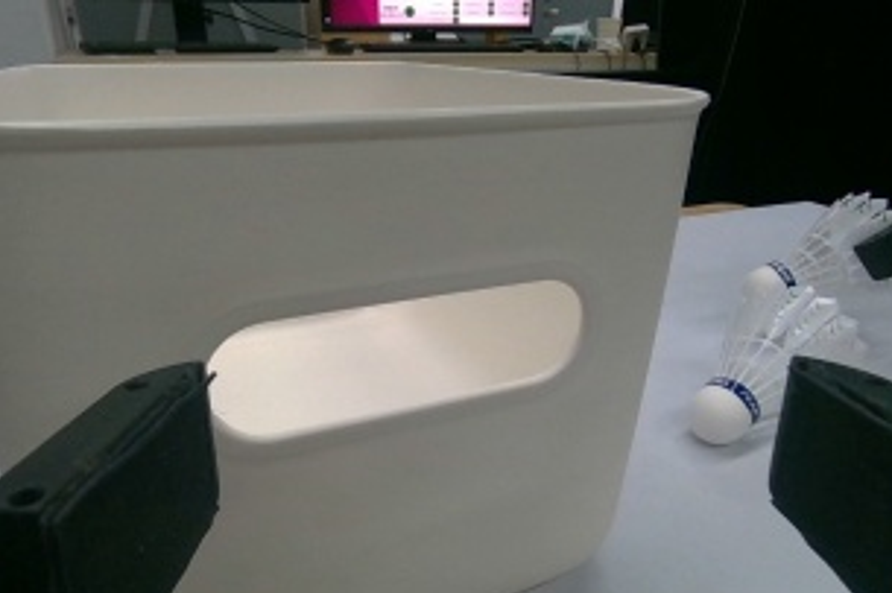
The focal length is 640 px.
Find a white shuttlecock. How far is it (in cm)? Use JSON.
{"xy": [785, 325], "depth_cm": 28.3}
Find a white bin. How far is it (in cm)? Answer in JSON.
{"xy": [381, 223], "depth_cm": 12.2}
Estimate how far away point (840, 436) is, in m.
0.079
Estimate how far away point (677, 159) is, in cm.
15.2
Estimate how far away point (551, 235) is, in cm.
14.0
